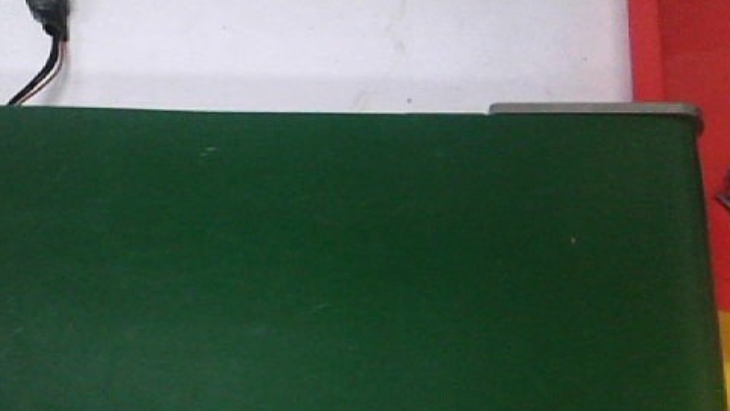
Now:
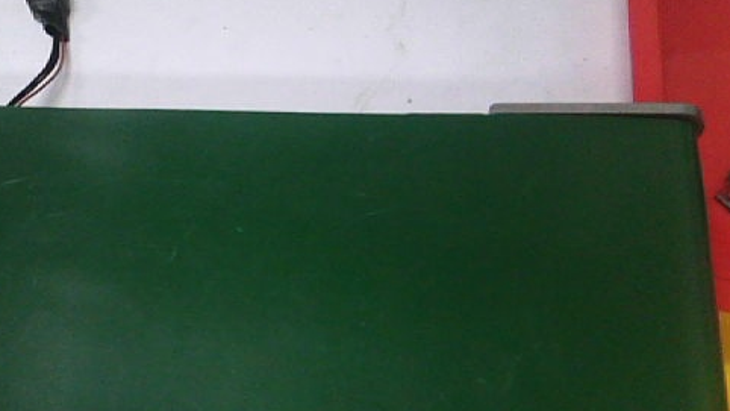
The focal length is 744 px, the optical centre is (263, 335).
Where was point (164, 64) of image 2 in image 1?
[163, 63]
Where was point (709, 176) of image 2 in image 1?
[709, 175]
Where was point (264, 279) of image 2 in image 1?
[262, 279]
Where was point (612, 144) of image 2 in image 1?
[611, 144]
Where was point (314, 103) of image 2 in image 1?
[313, 103]
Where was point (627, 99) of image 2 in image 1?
[627, 98]
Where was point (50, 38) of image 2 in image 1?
[50, 37]
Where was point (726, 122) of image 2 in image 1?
[726, 121]
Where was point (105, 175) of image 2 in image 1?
[103, 175]
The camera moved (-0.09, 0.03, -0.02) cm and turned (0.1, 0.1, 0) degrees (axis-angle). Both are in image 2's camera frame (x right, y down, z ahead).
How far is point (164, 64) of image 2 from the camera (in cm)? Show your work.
Match in image 1: (163, 63)
Lens distortion: small
With the camera's turn undone = (163, 63) rotated by (-0.1, -0.1, 0) degrees = (162, 64)
Parallax in x = 162 - 164 = -2 px, too small to triangulate
Depth ≈ 40.1 cm
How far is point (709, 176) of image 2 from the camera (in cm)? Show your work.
Match in image 1: (709, 175)
Lens distortion: small
With the camera's turn undone = (709, 175) rotated by (-0.1, -0.1, 0) degrees = (707, 177)
Parallax in x = 707 - 709 = -2 px, too small to triangulate
Depth ≈ 35.0 cm
